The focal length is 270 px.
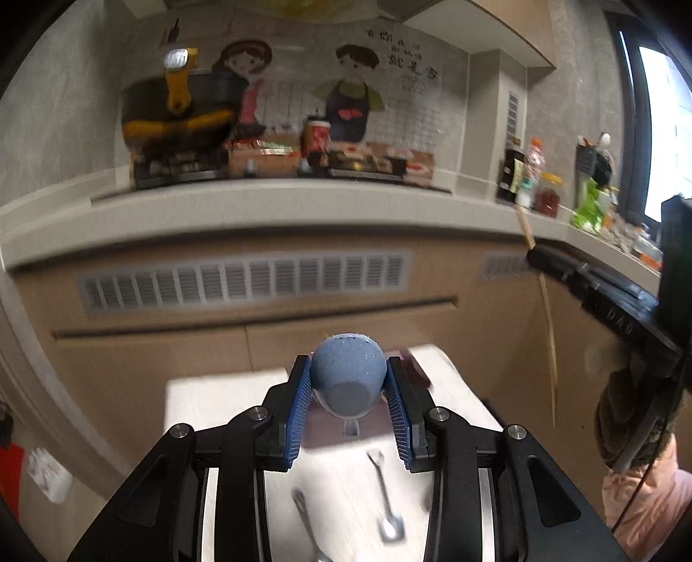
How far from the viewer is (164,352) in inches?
14.84

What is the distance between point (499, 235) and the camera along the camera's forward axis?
1.674 feet

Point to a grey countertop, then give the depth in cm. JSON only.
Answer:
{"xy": [259, 202], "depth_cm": 30.7}

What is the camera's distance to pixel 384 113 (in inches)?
32.04

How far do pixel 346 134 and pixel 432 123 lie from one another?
14.87 inches

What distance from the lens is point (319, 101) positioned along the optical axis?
0.727m

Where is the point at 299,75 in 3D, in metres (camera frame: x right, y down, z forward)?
(-0.157, -0.719, 0.656)

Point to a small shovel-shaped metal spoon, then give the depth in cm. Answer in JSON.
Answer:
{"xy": [386, 496], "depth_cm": 27.7}

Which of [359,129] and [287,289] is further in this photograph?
[359,129]

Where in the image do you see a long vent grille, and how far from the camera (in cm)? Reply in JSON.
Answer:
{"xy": [242, 281], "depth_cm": 37.5}

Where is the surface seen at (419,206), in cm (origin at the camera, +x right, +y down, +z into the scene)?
(11.2, -13.2, 38.6)

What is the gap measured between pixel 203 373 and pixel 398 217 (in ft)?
1.424

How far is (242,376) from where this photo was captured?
44.5cm

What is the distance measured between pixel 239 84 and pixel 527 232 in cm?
56.3

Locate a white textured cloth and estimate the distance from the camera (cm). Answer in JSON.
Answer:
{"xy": [225, 402], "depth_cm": 38.6}

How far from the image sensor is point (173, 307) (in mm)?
350

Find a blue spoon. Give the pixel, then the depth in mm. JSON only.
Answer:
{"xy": [348, 374], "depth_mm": 102}

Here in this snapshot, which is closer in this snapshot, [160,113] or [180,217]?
[180,217]

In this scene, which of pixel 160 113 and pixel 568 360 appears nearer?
pixel 160 113

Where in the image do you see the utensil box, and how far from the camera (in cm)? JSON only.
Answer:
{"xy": [417, 369], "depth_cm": 37.1}

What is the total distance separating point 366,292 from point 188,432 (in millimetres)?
408

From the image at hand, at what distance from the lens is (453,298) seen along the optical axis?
0.559 metres

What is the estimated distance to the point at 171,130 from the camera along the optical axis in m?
0.346
